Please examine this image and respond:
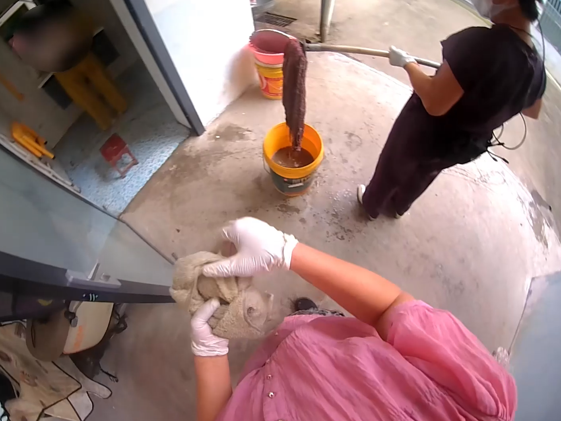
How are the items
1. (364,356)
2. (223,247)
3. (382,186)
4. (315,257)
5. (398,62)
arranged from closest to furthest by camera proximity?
(364,356) → (315,257) → (223,247) → (398,62) → (382,186)

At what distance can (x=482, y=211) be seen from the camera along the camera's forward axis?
4.730 feet

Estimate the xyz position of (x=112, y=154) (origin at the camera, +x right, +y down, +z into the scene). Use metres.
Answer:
(-1.203, -0.422, 1.434)

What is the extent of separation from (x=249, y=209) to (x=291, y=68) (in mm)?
905

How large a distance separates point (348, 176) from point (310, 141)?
49.2 cm

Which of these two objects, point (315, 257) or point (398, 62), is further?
point (398, 62)

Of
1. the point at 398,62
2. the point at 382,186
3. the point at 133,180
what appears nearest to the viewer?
the point at 398,62

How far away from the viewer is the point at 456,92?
44.9 cm

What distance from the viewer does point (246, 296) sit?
34.1 centimetres

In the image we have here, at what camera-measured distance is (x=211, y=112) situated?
165.5 centimetres

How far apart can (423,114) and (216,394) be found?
0.890 m

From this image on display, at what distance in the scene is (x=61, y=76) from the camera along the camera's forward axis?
1044 mm

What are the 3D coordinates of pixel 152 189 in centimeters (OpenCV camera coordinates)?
(-89.4, -15.1, 155.2)

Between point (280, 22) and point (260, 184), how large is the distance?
7.550 feet

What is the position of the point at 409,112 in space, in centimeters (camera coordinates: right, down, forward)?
(45.5, -34.0, 71.8)

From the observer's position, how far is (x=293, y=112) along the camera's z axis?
91.7cm

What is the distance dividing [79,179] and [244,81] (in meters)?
1.628

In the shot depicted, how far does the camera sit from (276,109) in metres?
1.797

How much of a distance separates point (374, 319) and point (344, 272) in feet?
0.289

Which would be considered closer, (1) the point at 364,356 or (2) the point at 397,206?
(1) the point at 364,356

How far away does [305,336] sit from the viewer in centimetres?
35.9

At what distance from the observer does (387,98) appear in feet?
6.305

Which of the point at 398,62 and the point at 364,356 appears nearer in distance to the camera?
the point at 364,356
